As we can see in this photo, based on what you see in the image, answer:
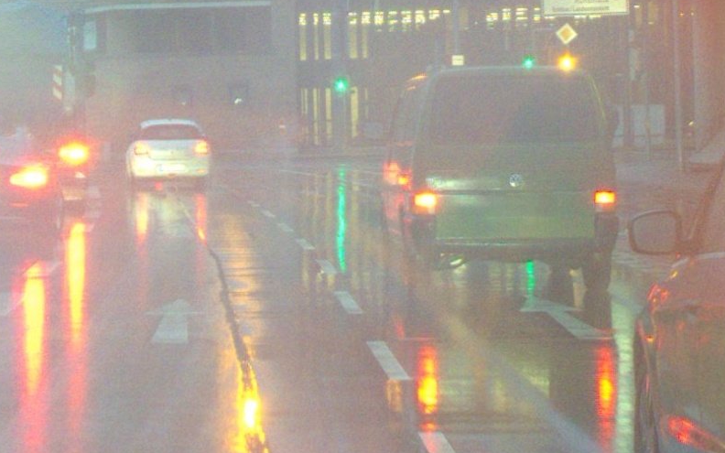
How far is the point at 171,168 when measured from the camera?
216ft

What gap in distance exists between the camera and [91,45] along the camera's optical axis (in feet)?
172

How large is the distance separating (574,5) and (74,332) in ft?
96.7

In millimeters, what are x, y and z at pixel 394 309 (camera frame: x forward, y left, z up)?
(79840, -807, -2098)

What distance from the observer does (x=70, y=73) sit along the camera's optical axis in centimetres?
5259

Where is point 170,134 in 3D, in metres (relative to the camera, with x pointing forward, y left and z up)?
(65.74, 4.03, 1.90)

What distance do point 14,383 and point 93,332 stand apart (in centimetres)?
2358

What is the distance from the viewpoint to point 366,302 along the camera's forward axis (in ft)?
261

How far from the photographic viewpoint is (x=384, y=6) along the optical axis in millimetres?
79512

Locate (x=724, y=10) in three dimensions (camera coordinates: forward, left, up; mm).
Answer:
(54765, -6311, 3734)

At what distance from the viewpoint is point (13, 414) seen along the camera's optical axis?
29.2 m

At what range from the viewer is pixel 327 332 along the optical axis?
7962 centimetres

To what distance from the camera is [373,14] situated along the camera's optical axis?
79.7 metres

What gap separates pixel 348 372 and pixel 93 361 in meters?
27.3

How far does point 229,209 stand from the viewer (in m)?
65.8
